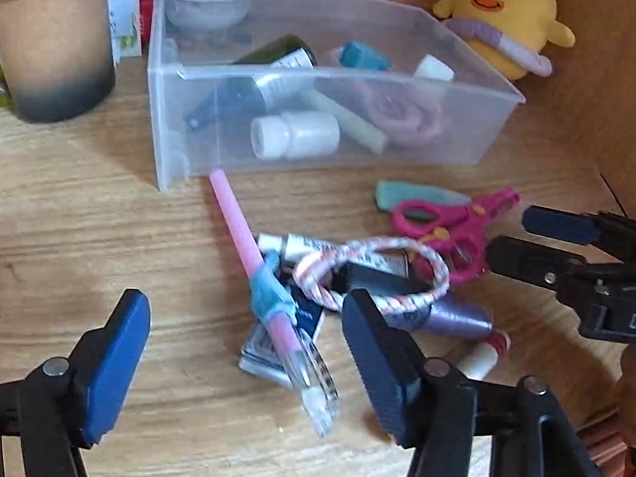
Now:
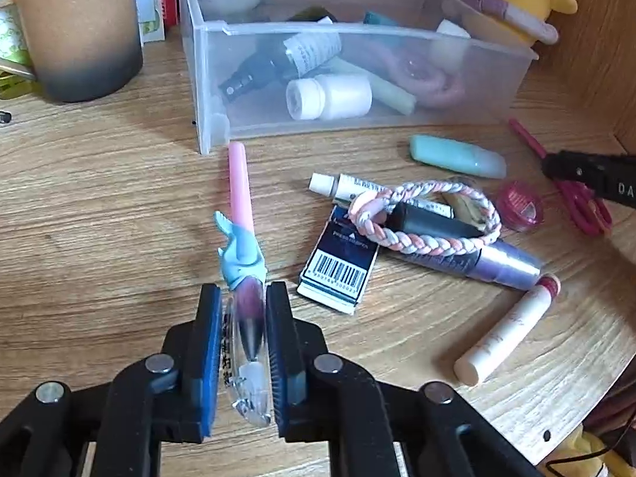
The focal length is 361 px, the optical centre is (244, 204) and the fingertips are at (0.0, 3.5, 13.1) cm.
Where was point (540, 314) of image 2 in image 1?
[485, 372]
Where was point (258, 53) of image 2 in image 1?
[222, 88]
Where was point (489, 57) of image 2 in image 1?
[470, 99]
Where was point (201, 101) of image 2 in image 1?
[158, 139]
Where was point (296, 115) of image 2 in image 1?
[259, 154]
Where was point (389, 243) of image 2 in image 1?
[335, 305]
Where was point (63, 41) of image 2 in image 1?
[32, 64]
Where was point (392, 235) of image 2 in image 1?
[338, 297]
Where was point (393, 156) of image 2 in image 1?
[356, 200]
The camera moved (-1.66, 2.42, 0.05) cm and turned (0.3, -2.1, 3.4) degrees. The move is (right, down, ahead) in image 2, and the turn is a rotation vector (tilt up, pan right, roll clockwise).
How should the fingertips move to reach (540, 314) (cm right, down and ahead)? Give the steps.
In image 1: (485, 372)
Lens distortion: too large to triangulate
Depth ≈ 12.3 cm
Right of the camera ≈ 14.2 cm
Down from the camera ≈ 5.3 cm
Offset = (right, down, depth) − fingertips = (14.2, 5.3, 12.3) − (0.0, 3.5, 13.1) = (14.2, 1.8, -0.8) cm
Between the fingers? no
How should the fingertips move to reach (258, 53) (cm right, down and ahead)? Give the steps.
In image 1: (222, 88)
Lens distortion: too large to triangulate
Depth ≈ 16.5 cm
Right of the camera ≈ 0.7 cm
Down from the camera ≈ -7.3 cm
Offset = (right, down, depth) − fingertips = (0.7, -7.3, 16.5) − (0.0, 3.5, 13.1) = (0.7, -10.8, 3.4) cm
Between the fingers? no
